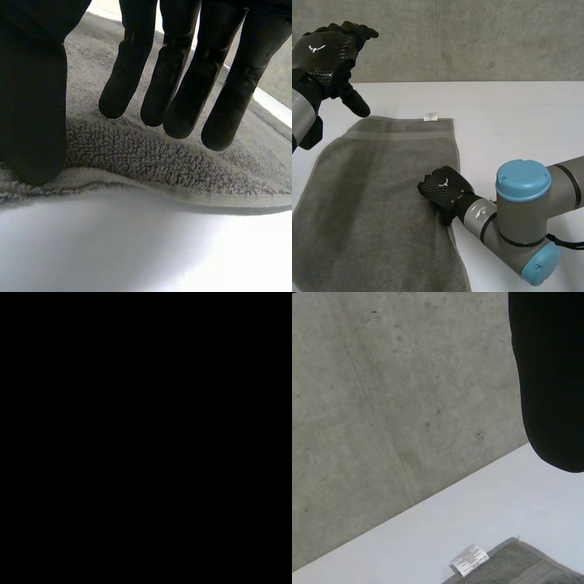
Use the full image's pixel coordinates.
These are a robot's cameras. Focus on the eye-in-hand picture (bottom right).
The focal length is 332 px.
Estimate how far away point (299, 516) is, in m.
0.654
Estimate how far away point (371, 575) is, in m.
0.540
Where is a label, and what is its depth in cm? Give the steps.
Location: (468, 560)
Opposite edges: (454, 570), (483, 549)
Apparent size = √((483 − 454)² + (570 − 549)²) = 36 px
True size ≈ 4.9 cm
Distance = focal length × true size / apparent size = 332 × 4.9 / 36 = 45.2 cm
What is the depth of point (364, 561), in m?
0.588
